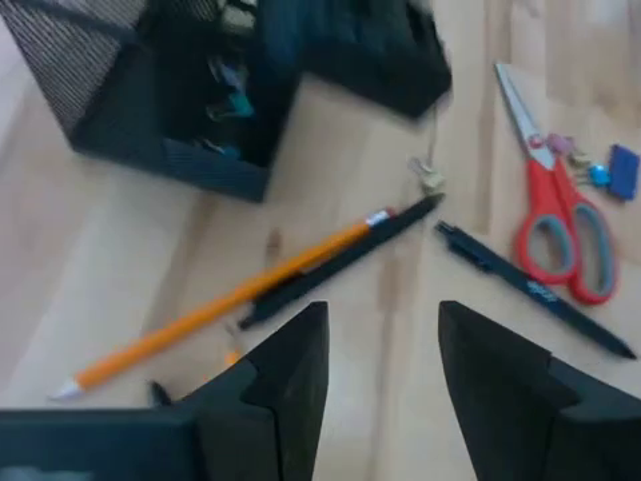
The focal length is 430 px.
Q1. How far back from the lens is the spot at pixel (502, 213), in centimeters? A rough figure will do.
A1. Roughly 27 centimeters.

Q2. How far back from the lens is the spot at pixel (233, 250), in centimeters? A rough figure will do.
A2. Roughly 23 centimeters.

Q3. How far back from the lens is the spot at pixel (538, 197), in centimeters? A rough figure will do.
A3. Roughly 27 centimeters.

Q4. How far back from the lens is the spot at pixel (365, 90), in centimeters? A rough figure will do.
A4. Roughly 12 centimeters.

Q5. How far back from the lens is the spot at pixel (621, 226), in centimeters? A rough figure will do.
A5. Roughly 29 centimeters.

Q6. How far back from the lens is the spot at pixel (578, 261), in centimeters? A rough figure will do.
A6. Roughly 26 centimeters.

